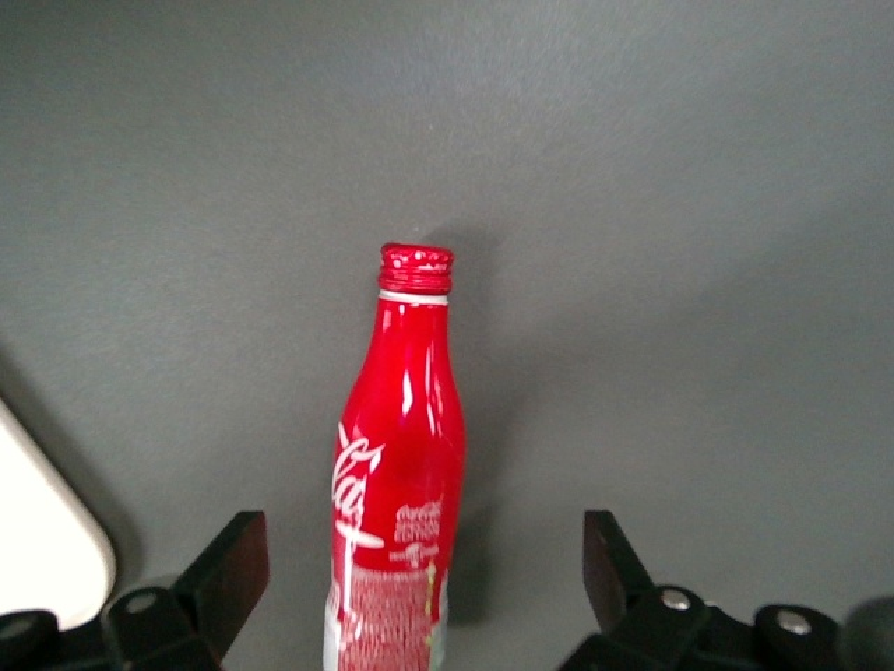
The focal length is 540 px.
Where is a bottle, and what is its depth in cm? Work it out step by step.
Pixel: (404, 418)
Edges: (334, 453), (465, 467)
Span in the image = sqrt((465 - 334)^2 + (467 - 453)^2) = 132 px
Physical span ≈ 4.8 cm
Depth = focal length * physical span / span in the image = 540 * 4.8 / 132 = 19.6 cm
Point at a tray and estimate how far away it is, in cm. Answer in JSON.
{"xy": [44, 540], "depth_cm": 24.0}
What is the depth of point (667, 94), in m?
0.219
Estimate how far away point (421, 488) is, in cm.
18.5
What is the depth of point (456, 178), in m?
0.223
